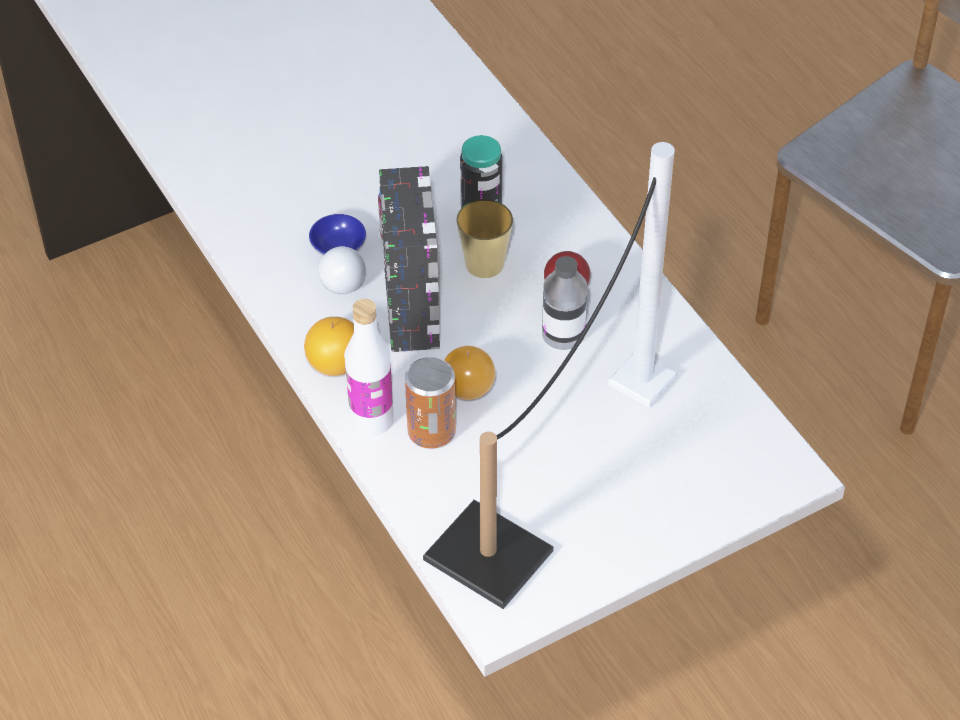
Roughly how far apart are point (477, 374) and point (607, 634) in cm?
105.1

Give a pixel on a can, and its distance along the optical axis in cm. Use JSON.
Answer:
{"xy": [430, 402], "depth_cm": 271.6}

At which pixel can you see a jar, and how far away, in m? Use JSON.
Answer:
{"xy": [481, 170], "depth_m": 2.954}

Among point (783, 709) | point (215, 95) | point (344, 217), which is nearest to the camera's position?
point (344, 217)

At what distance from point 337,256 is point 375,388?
0.279 metres

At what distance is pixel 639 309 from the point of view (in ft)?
9.006

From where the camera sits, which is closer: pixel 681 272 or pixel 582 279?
pixel 582 279

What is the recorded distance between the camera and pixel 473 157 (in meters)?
2.946

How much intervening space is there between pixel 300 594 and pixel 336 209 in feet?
3.119

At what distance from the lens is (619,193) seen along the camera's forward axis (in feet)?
14.508

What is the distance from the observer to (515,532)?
8.829 ft

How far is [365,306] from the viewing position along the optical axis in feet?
8.711

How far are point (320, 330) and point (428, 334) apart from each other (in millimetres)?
155

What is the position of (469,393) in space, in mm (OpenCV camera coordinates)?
(-14, 46, 2814)

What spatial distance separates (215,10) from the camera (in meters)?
3.377

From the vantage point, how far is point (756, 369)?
410.8cm

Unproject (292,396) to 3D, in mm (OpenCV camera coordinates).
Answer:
(-369, 72, 4067)

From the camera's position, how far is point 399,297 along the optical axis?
2820 mm

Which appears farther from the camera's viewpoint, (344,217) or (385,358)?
(344,217)
